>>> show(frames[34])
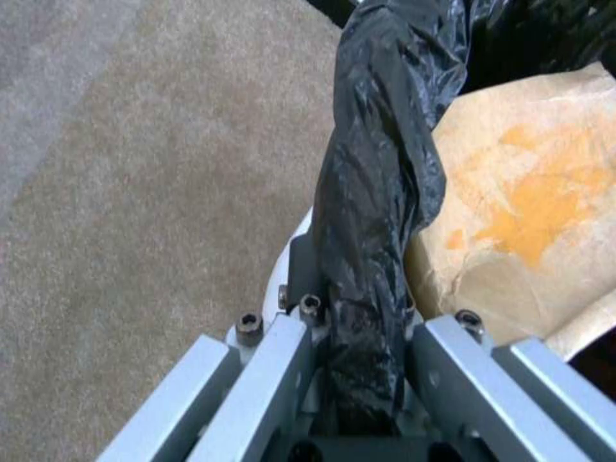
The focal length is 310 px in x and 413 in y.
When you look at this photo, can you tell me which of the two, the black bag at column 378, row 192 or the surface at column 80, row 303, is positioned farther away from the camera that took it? The surface at column 80, row 303 is farther.
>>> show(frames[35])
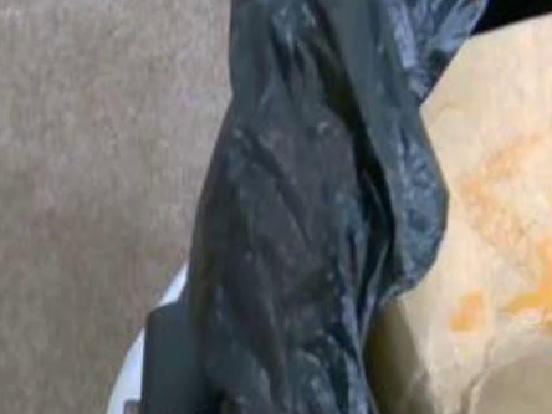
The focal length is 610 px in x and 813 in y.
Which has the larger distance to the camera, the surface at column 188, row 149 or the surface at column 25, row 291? The surface at column 188, row 149, I'd say.
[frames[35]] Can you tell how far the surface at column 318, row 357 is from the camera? 9.0 centimeters from the camera.
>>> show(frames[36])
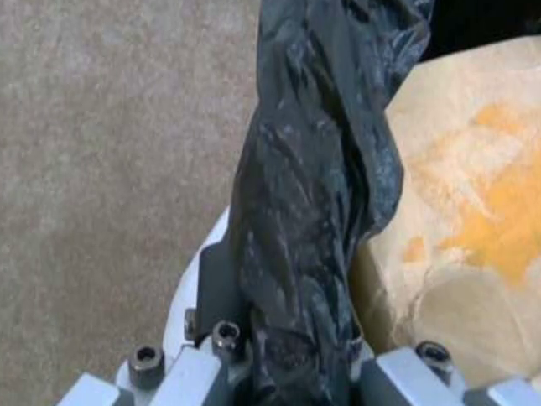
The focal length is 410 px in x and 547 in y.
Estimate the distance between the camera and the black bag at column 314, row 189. About 9.4 centimeters from the camera.
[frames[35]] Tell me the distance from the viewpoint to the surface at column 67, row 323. I'd say 39.0 centimeters.
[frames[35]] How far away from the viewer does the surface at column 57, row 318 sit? That's 38.8 centimeters.
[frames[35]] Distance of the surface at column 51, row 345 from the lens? The depth is 38.0 centimeters.
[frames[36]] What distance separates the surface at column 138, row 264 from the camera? The surface at column 138, row 264 sits about 38.7 centimeters away.
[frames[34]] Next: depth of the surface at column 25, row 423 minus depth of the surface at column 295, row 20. About -26.3 centimeters.
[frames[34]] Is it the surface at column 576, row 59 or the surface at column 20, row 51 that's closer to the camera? The surface at column 576, row 59 is closer to the camera.
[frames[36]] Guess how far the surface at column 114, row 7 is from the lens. 45.9 centimeters or so.
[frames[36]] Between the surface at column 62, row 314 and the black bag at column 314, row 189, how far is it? roughly 32.4 centimeters
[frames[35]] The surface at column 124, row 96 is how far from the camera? Looks like 46.8 centimeters.
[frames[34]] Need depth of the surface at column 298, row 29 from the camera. The camera is 56.3 centimeters from the surface at column 298, row 29.
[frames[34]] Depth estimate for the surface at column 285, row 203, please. Depth: 46.9 centimeters.
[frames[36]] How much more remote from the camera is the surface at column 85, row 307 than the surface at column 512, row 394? Just about 26.8 centimeters.
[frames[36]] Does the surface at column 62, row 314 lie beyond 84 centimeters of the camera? No.
